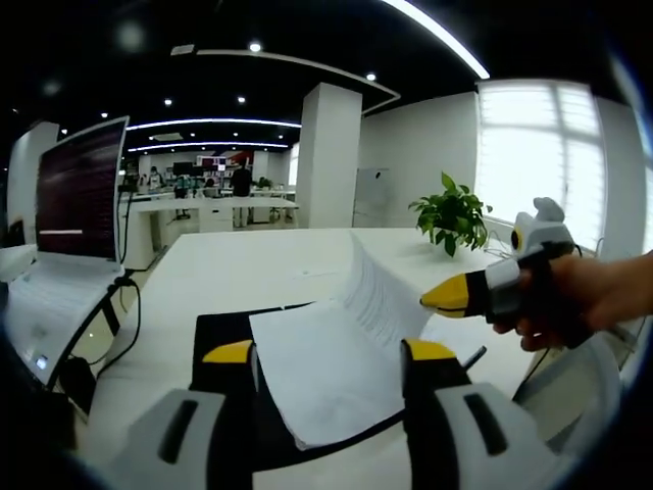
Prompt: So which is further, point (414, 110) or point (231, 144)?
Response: point (231, 144)

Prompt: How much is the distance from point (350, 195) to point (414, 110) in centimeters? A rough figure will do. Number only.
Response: 182

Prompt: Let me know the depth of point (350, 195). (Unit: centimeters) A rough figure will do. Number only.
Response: 322

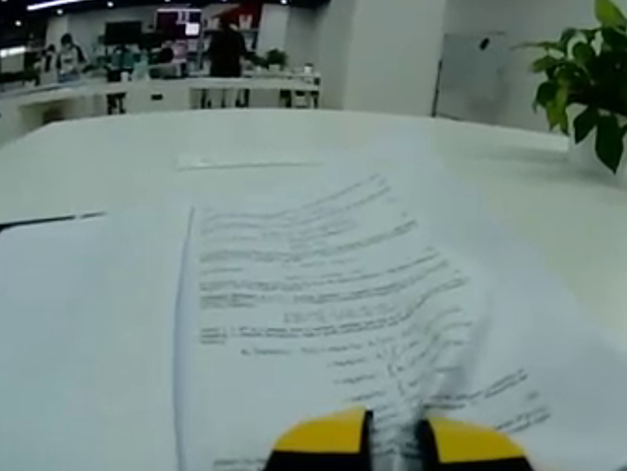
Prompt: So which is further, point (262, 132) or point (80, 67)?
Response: point (80, 67)

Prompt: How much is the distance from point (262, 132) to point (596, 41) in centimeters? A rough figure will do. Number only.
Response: 67

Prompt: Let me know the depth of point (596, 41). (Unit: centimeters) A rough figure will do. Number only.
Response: 55

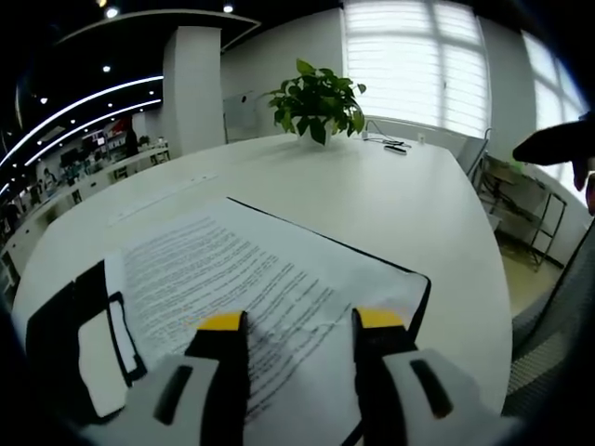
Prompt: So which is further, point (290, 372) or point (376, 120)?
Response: point (376, 120)

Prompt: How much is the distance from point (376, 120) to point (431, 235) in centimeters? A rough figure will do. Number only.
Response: 218

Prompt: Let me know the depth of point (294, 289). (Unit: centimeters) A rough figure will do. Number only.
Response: 14

